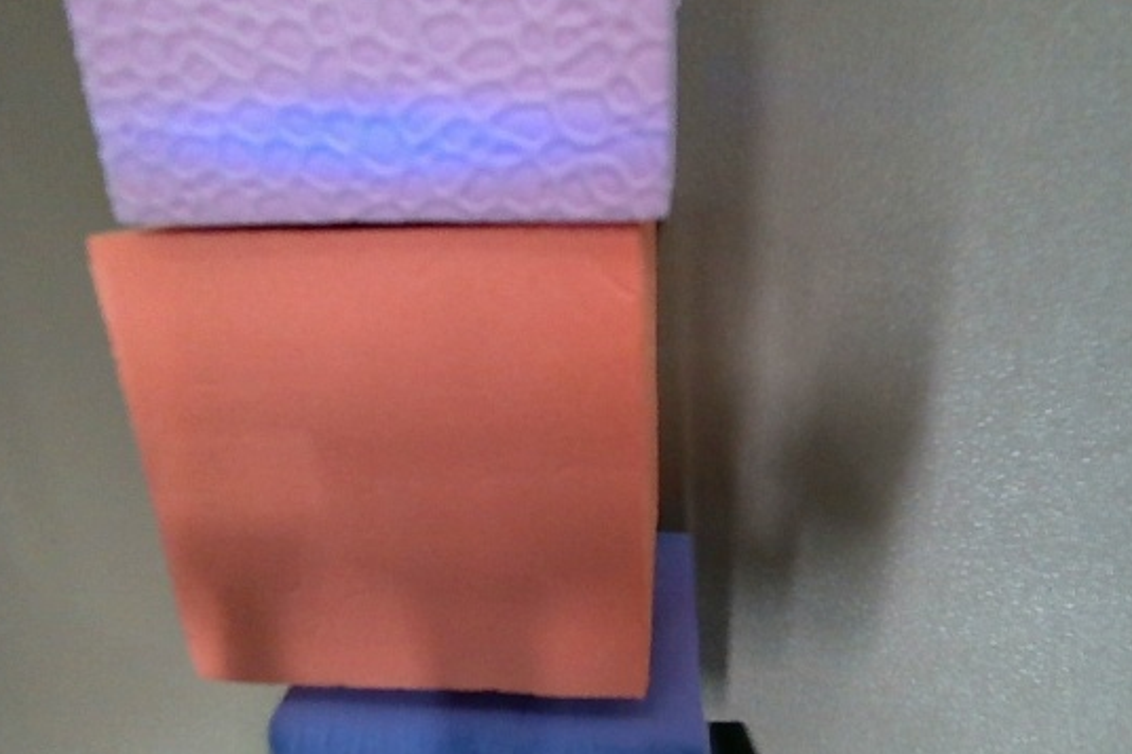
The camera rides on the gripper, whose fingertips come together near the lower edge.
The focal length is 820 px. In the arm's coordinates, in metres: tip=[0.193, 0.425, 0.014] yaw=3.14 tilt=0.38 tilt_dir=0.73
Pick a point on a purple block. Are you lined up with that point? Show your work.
Purple block: at (273, 81)
Going straight down, the gripper lands at: (560, 693)
Offset right in the picture ~ -0.006 m
Offset up in the picture ~ 0.120 m
Picture right, in the arm's axes = (cos(yaw), sin(yaw)) = (cos(3.14), sin(3.14)) = (-1.000, 0.002)
Picture up, in the arm's axes = (-sin(yaw), cos(yaw)) = (-0.002, -1.000)
Move = offset right * picture right + offset up * picture up = -0.006 * (-1.000, 0.002) + 0.120 * (-0.002, -1.000) = (0.006, -0.120) m
New position = tip + move = (0.193, 0.425) + (0.006, -0.120) = (0.199, 0.305) m
Distance to move = sqrt(0.006**2 + (-0.120)**2) = 0.120 m
Lined up (within 0.02 m)? 0.120 >= 0.02, so no
